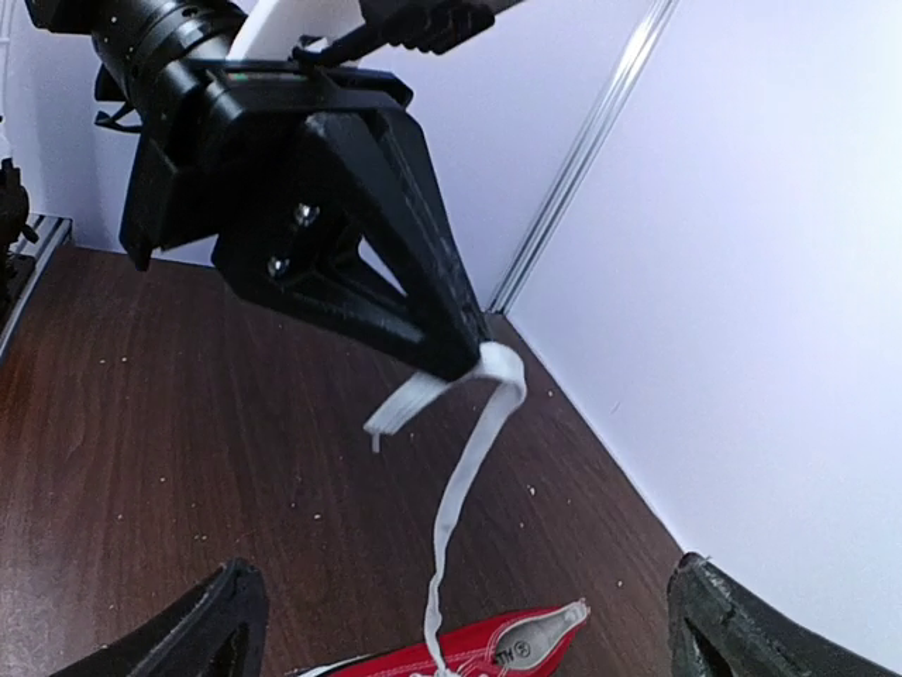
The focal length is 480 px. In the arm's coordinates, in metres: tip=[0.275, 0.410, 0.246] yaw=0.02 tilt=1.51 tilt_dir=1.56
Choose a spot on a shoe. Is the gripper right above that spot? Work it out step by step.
Shoe: at (522, 642)
Where the gripper would land: below the image
Gap right in the image ~ 0.127 m
Gap up in the image ~ 0.089 m
Image right, in the arm's axes = (cos(yaw), sin(yaw)) = (cos(0.02), sin(0.02)) = (1.000, 0.020)
Image up, in the arm's axes = (-sin(yaw), cos(yaw)) = (-0.020, 1.000)
Move = gap right * image right + gap up * image up = 0.127 * (1.000, 0.020) + 0.089 * (-0.020, 1.000) = (0.125, 0.092) m
Target = tip + move = (0.275, 0.410) + (0.125, 0.092) = (0.400, 0.502) m
Length of the move = sqrt(0.125**2 + 0.092**2) = 0.155 m
Lined up (within 0.02 m)? 0.155 >= 0.02, so no
